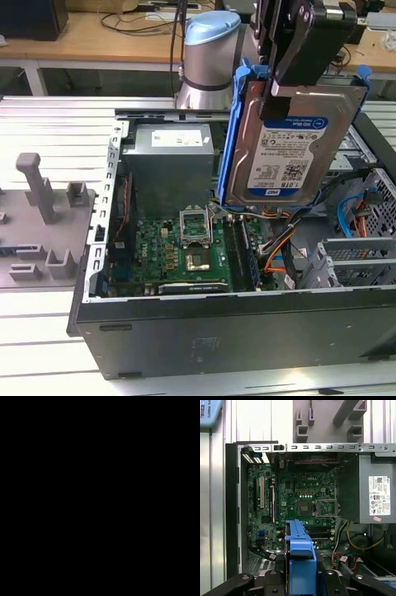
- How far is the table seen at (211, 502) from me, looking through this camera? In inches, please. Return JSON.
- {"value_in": 18.2}
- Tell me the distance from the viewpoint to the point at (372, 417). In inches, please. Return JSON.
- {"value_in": 19.7}
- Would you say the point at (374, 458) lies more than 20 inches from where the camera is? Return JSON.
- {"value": false}
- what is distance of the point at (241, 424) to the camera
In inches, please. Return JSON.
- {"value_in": 18.6}
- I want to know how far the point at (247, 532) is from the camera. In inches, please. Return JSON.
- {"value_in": 16.9}
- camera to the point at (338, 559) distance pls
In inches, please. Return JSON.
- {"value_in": 16.7}
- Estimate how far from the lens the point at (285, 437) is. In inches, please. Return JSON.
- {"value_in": 18.9}
